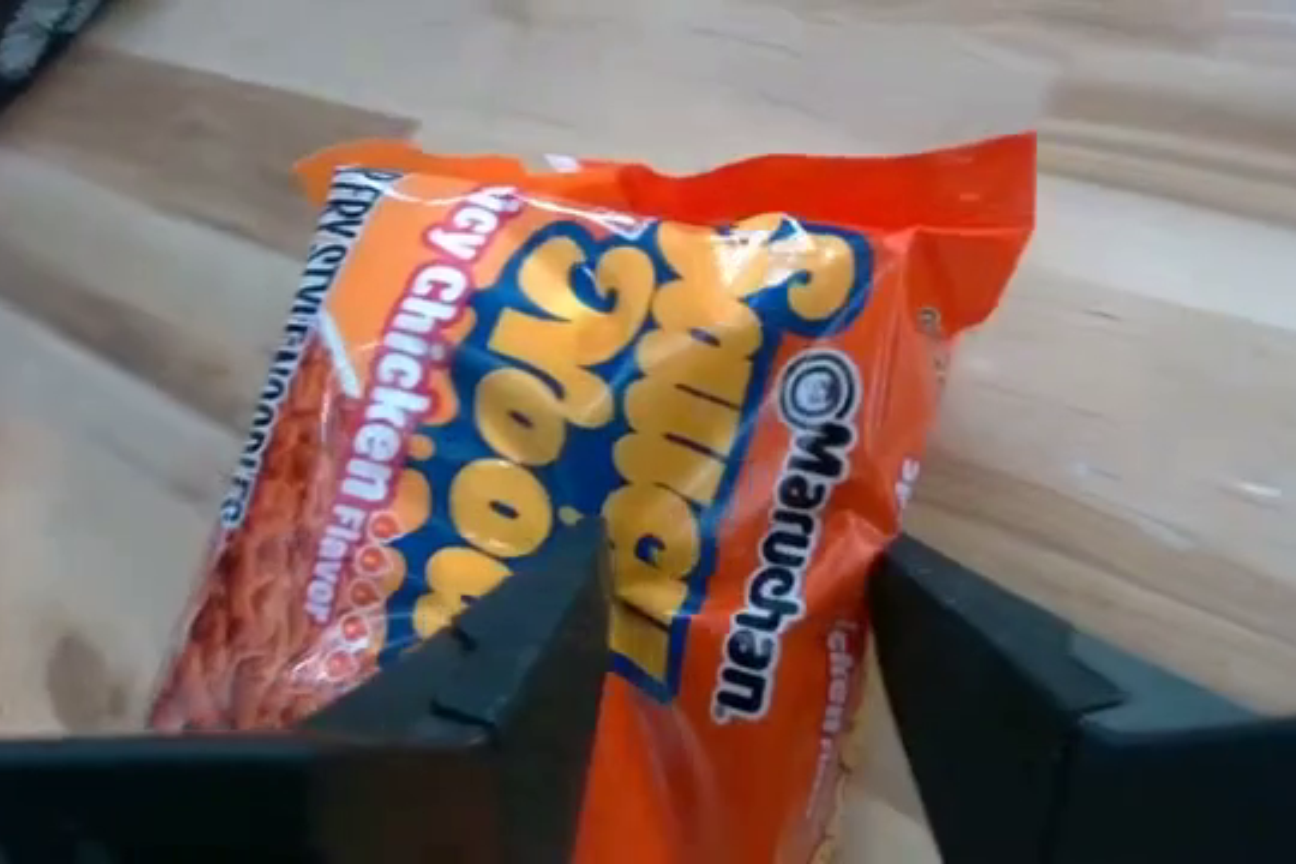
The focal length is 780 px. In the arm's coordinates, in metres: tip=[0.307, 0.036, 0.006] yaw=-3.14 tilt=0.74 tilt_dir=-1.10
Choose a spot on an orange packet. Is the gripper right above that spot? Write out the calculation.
Orange packet: pixel (603, 361)
Going straight down, the gripper lands at: (741, 568)
Gap right in the picture ≈ -0.012 m
Gap up in the picture ≈ 0.025 m
Picture right, in the arm's axes = (cos(yaw), sin(yaw)) = (cos(-3.14), sin(-3.14)) = (-1.000, -0.002)
Picture up, in the arm's axes = (-sin(yaw), cos(yaw)) = (0.002, -1.000)
Move = gap right × picture right + gap up × picture up = -0.012 × (-1.000, -0.002) + 0.025 × (0.002, -1.000) = (0.012, -0.025) m
Target = tip + move = (0.307, 0.036) + (0.012, -0.025) = (0.319, 0.011) m
Length of the move = √(0.012² + (-0.025)²) = 0.028 m
Lined up (within 0.02 m)? 0.028 ≥ 0.02, so no
